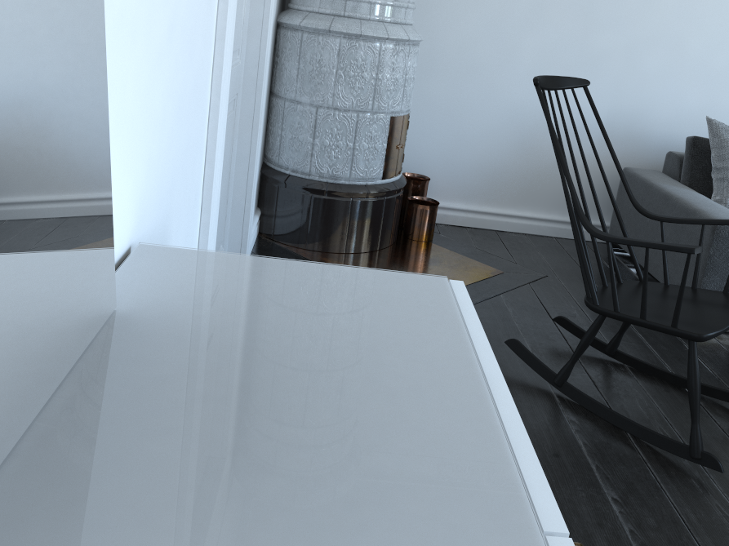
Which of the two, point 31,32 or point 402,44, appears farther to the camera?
point 402,44

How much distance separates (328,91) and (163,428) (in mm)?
7330

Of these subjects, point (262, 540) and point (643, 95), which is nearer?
point (643, 95)

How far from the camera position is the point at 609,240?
218 centimetres

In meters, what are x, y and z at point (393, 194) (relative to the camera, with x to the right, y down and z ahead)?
(0.14, -0.38, 3.48)

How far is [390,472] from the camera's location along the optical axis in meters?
9.44

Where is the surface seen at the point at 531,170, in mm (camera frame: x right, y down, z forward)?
(942, -574, 4015)

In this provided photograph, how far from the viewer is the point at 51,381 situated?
76 centimetres

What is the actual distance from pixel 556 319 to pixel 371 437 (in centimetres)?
708

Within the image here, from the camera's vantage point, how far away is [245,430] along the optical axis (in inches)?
380

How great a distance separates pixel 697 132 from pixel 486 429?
609 centimetres

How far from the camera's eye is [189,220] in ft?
5.64

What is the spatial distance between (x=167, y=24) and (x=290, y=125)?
2084 millimetres

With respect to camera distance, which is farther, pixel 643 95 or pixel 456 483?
pixel 456 483

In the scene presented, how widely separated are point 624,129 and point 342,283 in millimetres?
6553

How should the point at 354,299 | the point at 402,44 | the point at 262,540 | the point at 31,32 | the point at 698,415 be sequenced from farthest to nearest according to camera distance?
the point at 354,299 > the point at 262,540 > the point at 402,44 > the point at 698,415 > the point at 31,32

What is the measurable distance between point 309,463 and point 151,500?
194 cm

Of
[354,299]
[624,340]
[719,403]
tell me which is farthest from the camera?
[354,299]

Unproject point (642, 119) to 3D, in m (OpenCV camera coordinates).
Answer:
(1.55, -0.85, 3.92)

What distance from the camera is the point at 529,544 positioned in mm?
8757

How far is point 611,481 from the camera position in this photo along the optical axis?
205cm

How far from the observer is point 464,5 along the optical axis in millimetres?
3668

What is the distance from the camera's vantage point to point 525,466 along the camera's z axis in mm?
773
